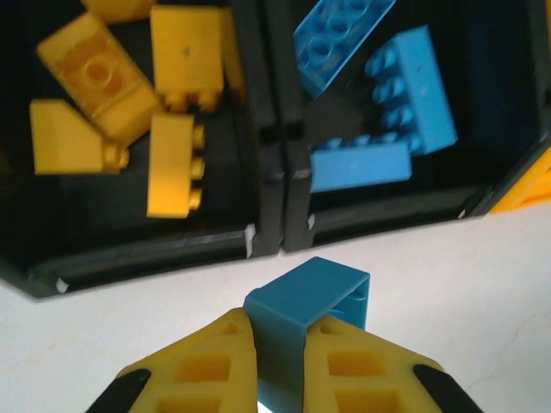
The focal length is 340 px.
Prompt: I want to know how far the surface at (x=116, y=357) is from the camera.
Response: Approximately 8 inches

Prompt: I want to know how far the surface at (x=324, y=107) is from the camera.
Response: Approximately 8 inches

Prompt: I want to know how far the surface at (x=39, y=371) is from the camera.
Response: Approximately 7 inches

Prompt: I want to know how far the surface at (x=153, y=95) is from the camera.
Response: Approximately 7 inches

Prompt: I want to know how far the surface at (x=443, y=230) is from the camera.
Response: Approximately 9 inches

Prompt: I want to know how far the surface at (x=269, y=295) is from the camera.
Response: Approximately 3 inches

